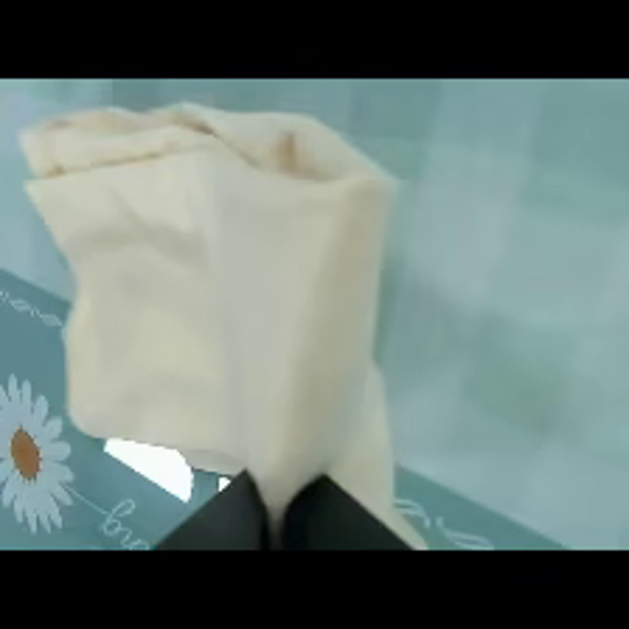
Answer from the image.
is the spot at pixel (422, 108) behind the spot at pixel (386, 307) depth-wise Answer: No.
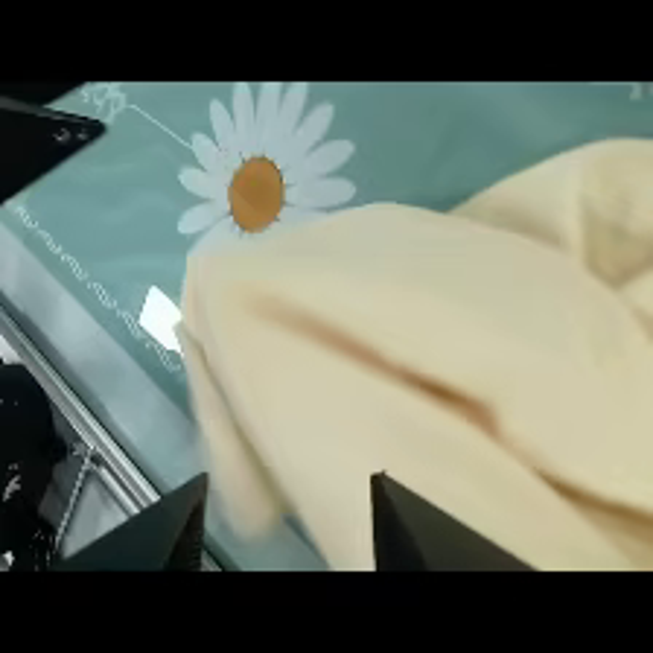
is the spot at pixel (188, 325) behind the spot at pixel (508, 310) depth-wise Answer: Yes.
